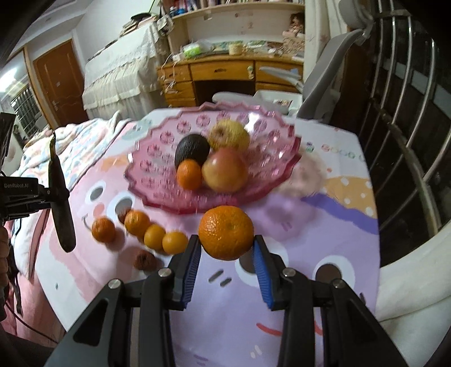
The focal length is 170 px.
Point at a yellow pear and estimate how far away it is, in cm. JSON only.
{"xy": [230, 133], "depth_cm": 26.5}
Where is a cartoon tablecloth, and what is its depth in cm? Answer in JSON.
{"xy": [324, 226], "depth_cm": 21.7}
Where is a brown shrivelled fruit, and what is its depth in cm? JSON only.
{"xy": [144, 260], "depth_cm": 19.2}
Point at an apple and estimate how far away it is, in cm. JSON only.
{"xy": [225, 171], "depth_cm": 22.1}
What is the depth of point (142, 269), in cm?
18.8
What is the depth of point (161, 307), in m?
0.055
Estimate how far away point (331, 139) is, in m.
0.336
